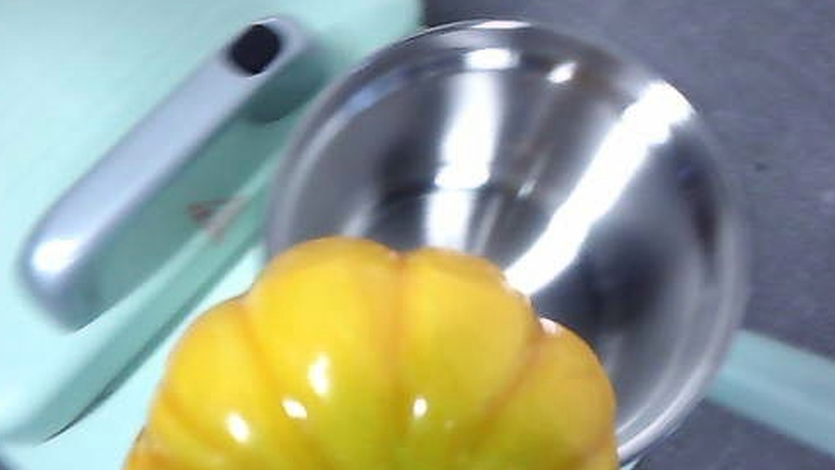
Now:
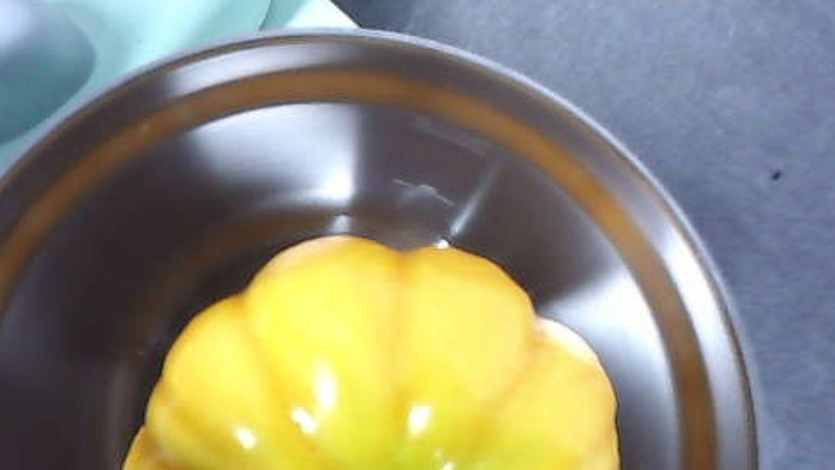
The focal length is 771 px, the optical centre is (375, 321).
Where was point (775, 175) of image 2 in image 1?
[761, 168]
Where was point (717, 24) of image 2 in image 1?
[706, 70]
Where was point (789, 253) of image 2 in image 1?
[776, 219]
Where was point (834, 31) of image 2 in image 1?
[791, 71]
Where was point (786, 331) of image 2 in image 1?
[781, 274]
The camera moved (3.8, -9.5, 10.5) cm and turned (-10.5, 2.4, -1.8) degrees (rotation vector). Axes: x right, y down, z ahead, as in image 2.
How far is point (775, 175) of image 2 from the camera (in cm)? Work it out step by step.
Match in image 1: (761, 168)
Lens distortion: small
Corrected for the turn = (761, 168) rotated by (10.5, -2.4, 1.8) degrees = (748, 31)
Parallax in y = 31 - 175 = -144 px
Pixels from centre = 31 - 321 = -290 px
Depth = (focal length * move down - pixels from centre * move ahead) / parallax = (771 * (-9.5) - (-290) * 10.5) / (-144) = (-7324.5 - (-3045)) / (-144) = -4279.5 / (-144) = 29.7 cm
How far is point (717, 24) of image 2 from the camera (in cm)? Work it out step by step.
Match in image 1: (706, 70)
Lens distortion: small
Corrected for the turn = (706, 70) rotated by (10.5, -2.4, 1.8) degrees = (703, -81)
Parallax in y = -81 - 24 = -105 px
Pixels from centre = -81 - 321 = -402 px
Depth = (focal length * move down - pixels from centre * move ahead) / parallax = (771 * (-9.5) - (-402) * 10.5) / (-105) = (-7324.5 - (-4221)) / (-105) = -3103.5 / (-105) = 29.6 cm
